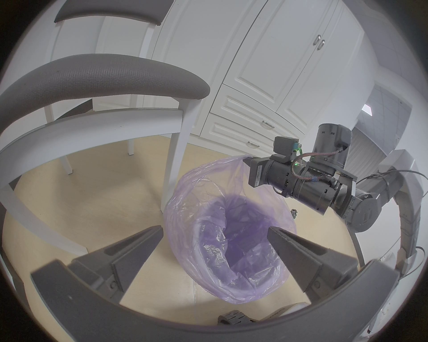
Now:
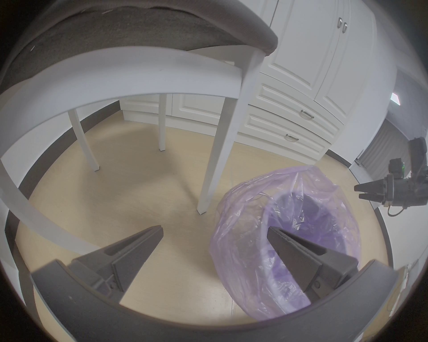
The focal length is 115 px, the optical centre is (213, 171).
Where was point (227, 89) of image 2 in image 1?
[170, 127]
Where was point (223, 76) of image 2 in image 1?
[166, 120]
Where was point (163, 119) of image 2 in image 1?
hidden
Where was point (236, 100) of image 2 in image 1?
[178, 133]
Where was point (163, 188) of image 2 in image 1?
[131, 191]
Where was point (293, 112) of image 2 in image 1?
[255, 122]
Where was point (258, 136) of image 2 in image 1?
[222, 143]
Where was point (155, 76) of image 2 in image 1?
[118, 131]
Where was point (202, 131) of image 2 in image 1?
[170, 136]
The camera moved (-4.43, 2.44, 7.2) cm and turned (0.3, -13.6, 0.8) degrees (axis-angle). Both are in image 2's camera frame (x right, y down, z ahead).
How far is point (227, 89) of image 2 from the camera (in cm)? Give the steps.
In image 1: (170, 127)
Lens distortion: too large to triangulate
Depth ~ 11.4 cm
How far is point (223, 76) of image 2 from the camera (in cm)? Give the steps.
In image 1: (166, 120)
Lens distortion: too large to triangulate
Depth ~ 10.0 cm
